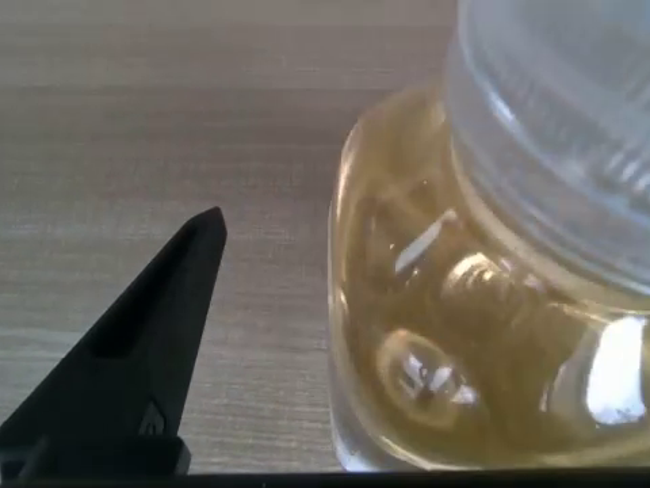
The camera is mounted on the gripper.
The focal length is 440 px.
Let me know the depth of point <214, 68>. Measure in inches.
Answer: around 11.9 in
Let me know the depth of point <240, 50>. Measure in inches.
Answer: around 12.2 in
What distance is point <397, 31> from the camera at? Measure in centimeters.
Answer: around 31.8 cm
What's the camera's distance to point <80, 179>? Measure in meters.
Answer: around 0.263 m
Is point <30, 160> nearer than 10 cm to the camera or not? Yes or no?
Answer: no
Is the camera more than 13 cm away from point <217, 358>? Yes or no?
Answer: yes
